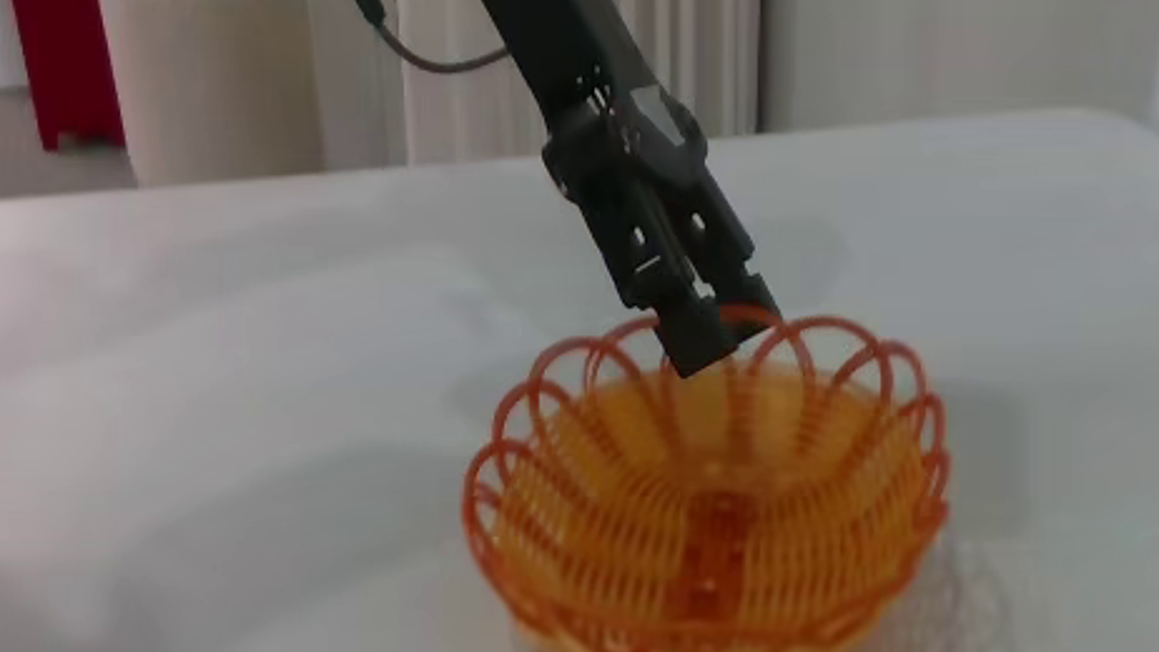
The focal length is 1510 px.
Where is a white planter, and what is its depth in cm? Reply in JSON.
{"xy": [211, 56], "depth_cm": 189.3}
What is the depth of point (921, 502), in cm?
38.2
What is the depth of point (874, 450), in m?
0.420
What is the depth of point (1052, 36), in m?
1.193
